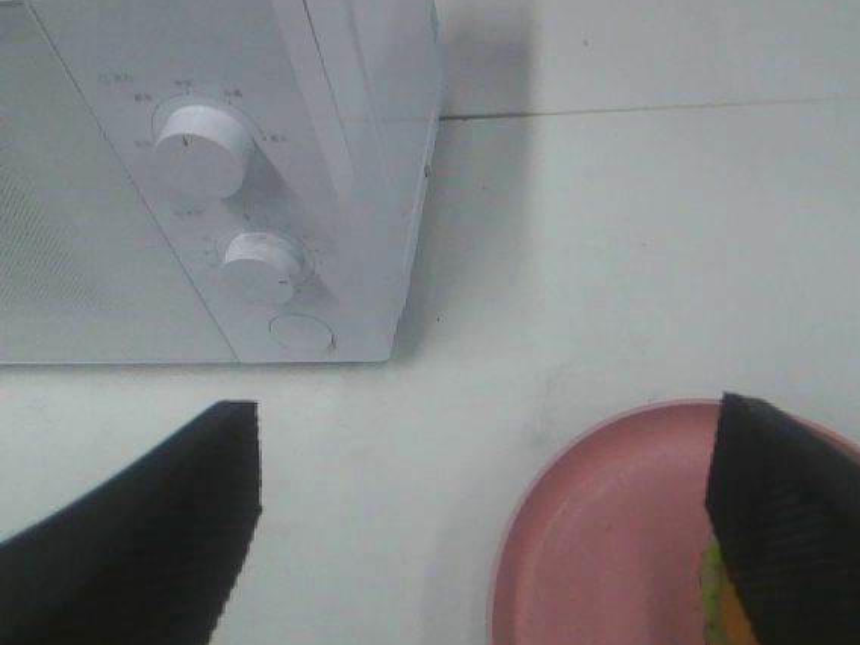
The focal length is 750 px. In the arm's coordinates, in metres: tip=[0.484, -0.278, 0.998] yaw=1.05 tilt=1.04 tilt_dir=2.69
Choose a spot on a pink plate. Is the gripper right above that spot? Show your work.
Pink plate: at (597, 570)
Where the gripper would land: below the picture
Offset right in the picture ≈ 0.032 m
Offset up in the picture ≈ 0.059 m
Picture right, in the arm's axes = (cos(yaw), sin(yaw)) = (cos(1.05), sin(1.05)) = (0.498, 0.867)
Picture up, in the arm's axes = (-sin(yaw), cos(yaw)) = (-0.867, 0.498)
Move = offset right × picture right + offset up × picture up = 0.032 × (0.498, 0.867) + 0.059 × (-0.867, 0.498) = (-0.035, 0.057) m
Goal = tip + move = (0.484, -0.278) + (-0.035, 0.057) = (0.449, -0.221) m
Length of the move = √((-0.035)² + 0.057²) = 0.067 m
Lined up (within 0.02 m)? 0.067 ≥ 0.02, so no
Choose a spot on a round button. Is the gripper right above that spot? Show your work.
Round button: at (203, 149)
Where the gripper would land: below the picture
Offset right in the picture ≈ -0.121 m
Offset up in the picture ≈ 0.176 m
Picture right, in the arm's axes = (cos(yaw), sin(yaw)) = (cos(1.05), sin(1.05)) = (0.498, 0.867)
Picture up, in the arm's axes = (-sin(yaw), cos(yaw)) = (-0.867, 0.498)
Move = offset right × picture right + offset up × picture up = -0.121 × (0.498, 0.867) + 0.176 × (-0.867, 0.498) = (-0.213, -0.017) m
Goal = tip + move = (0.484, -0.278) + (-0.213, -0.017) = (0.271, -0.295) m
Length of the move = √((-0.213)² + (-0.017)²) = 0.214 m
Lined up (within 0.02 m)? 0.214 ≥ 0.02, so no
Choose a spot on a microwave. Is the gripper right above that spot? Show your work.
Microwave: at (220, 88)
Where the gripper would land: below the picture
Offset right in the picture ≈ -0.111 m
Offset up in the picture ≈ 0.192 m
Picture right, in the arm's axes = (cos(yaw), sin(yaw)) = (cos(1.05), sin(1.05)) = (0.498, 0.867)
Picture up, in the arm's axes = (-sin(yaw), cos(yaw)) = (-0.867, 0.498)
Move = offset right × picture right + offset up × picture up = -0.111 × (0.498, 0.867) + 0.192 × (-0.867, 0.498) = (-0.222, -0.001) m
Goal = tip + move = (0.484, -0.278) + (-0.222, -0.001) = (0.262, -0.279) m
Length of the move = √((-0.222)² + (-0.001)²) = 0.222 m
Lined up (within 0.02 m)? 0.222 ≥ 0.02, so no
